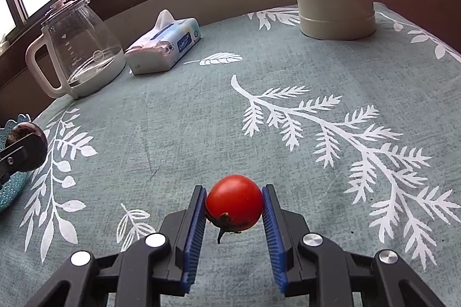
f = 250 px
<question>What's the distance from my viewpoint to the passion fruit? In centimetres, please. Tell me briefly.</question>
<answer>The depth is 15.5 cm.</answer>
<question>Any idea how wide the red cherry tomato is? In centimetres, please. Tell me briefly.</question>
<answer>Around 2.6 cm across.</answer>
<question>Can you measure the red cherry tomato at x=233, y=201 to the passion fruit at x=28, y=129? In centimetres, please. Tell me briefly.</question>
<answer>Estimated: 17.7 cm.</answer>
